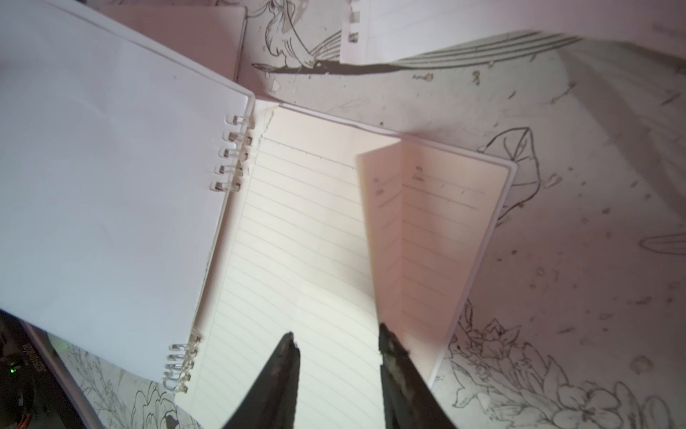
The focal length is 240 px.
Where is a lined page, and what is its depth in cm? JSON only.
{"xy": [298, 285], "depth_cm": 14.2}
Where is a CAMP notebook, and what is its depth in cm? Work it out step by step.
Pixel: (210, 219)
Endpoints: (150, 379), (254, 97)
Size in the image = sqrt((254 - 150)^2 + (379 - 97)^2) = 301 px
Physical size: about 19.0 cm
Distance from the camera = focal length * physical size / size in the image = 240 * 19.0 / 301 = 15.1 cm
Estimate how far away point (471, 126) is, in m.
0.111
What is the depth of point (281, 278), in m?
0.147
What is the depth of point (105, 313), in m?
0.143
